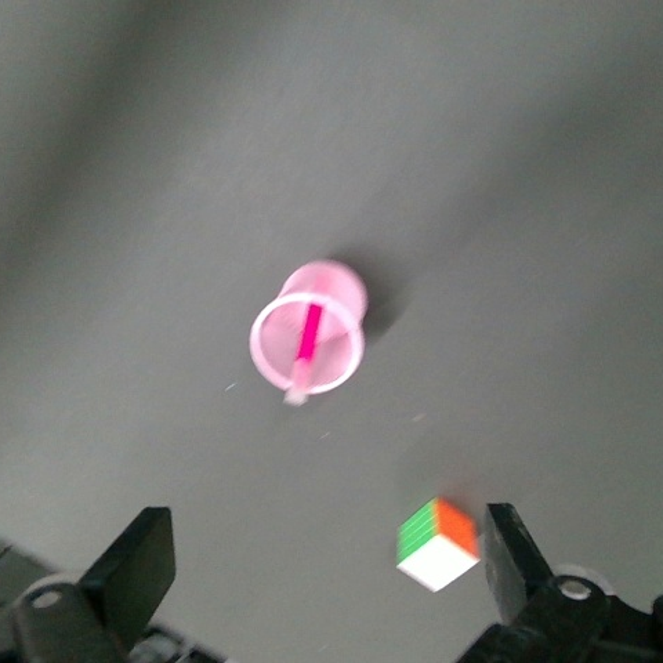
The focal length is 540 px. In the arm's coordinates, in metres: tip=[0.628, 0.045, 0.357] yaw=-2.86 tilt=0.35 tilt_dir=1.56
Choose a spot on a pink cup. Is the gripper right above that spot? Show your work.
Pink cup: at (325, 283)
Spot straight below the gripper: (393, 244)
Offset right in the image ≈ -0.055 m
Offset up in the image ≈ -0.021 m
Image right, in the arm's axes = (cos(yaw), sin(yaw)) = (cos(-2.86), sin(-2.86)) = (-0.961, -0.278)
Image up, in the arm's axes = (-sin(yaw), cos(yaw)) = (0.278, -0.961)
Move = offset right × image right + offset up × image up = -0.055 × (-0.961, -0.278) + (-0.021) × (0.278, -0.961) = (0.047, 0.035) m
Target = tip + move = (0.628, 0.045) + (0.047, 0.035) = (0.675, 0.080) m
Length of the move = √(0.047² + 0.035²) = 0.059 m
Lined up (within 0.02 m)? 0.059 ≥ 0.02, so no
